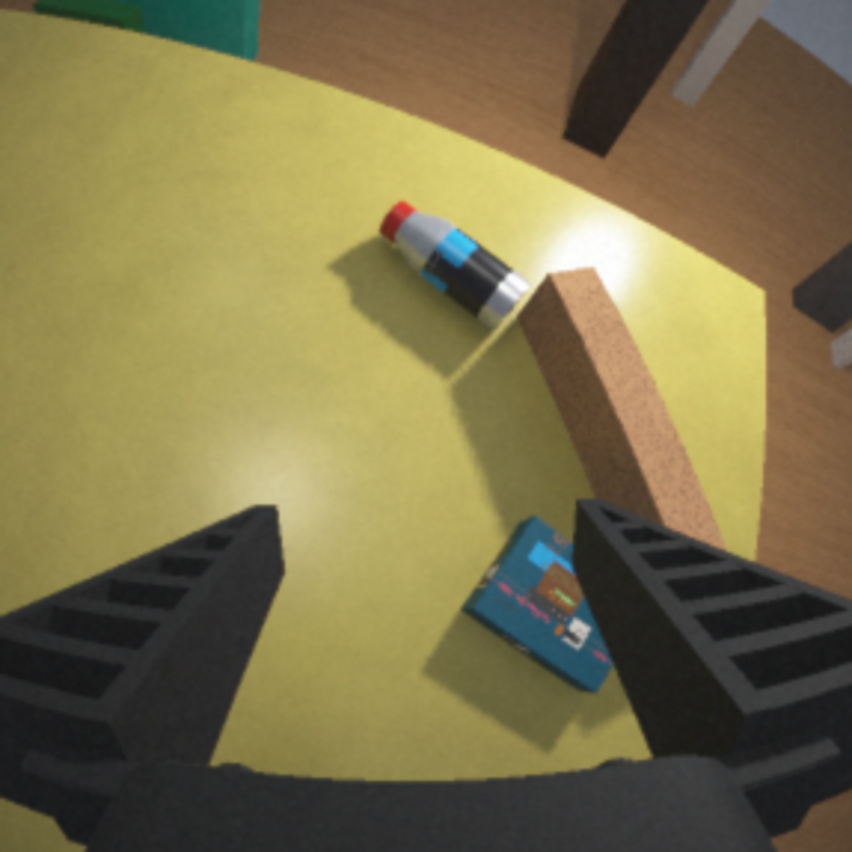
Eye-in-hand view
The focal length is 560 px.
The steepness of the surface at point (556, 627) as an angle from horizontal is 0 degrees.
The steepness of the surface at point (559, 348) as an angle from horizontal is 90 degrees.
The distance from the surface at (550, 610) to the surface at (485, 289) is 20.7 cm.
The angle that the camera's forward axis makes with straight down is 23 degrees.
